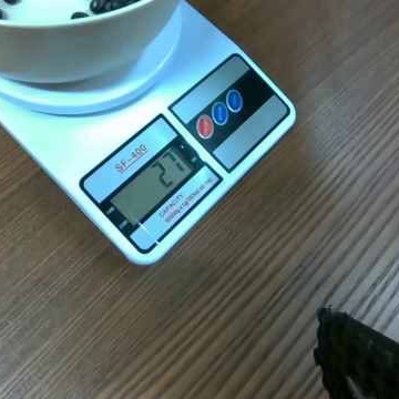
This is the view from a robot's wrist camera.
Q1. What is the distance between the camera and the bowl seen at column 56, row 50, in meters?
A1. About 0.142 m.

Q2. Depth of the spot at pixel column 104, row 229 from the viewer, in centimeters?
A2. About 19.4 cm.

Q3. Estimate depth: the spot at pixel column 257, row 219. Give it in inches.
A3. About 9.4 in.

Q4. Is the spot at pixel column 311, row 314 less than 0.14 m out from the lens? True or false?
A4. False.

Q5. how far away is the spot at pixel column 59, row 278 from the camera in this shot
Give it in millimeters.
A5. About 197 mm.

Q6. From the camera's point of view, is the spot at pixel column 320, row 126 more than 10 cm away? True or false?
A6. True.

